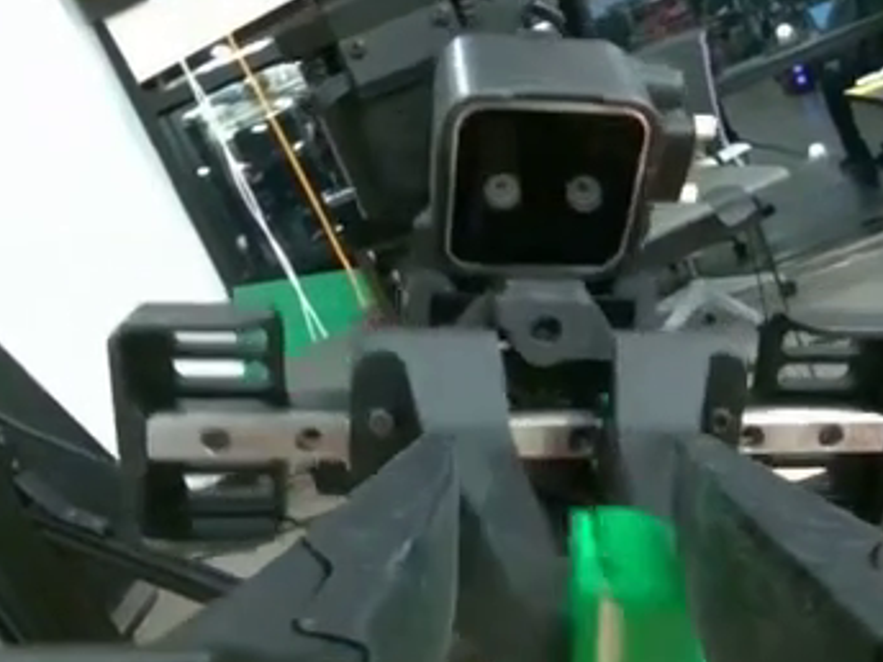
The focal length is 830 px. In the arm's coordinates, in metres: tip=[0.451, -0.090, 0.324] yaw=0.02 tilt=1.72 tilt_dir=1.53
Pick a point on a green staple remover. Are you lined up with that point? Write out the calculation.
Green staple remover: at (637, 653)
Spot straight below the gripper: (605, 539)
Offset right in the image ≈ -0.001 m
Offset up in the image ≈ -0.006 m
Image right, in the arm's axes = (cos(yaw), sin(yaw)) = (cos(0.02), sin(0.02)) = (1.000, 0.020)
Image up, in the arm's axes = (-sin(yaw), cos(yaw)) = (-0.020, 1.000)
Move = offset right · image right + offset up · image up = -0.001 · (1.000, 0.020) + (-0.006) · (-0.020, 1.000) = (-0.001, -0.006) m
New position = tip + move = (0.451, -0.090) + (-0.001, -0.006) = (0.450, -0.096) m
Distance to move = √((-0.001)² + (-0.006)²) = 0.006 m
Lined up (within 0.02 m)? 0.006 < 0.02, so yes
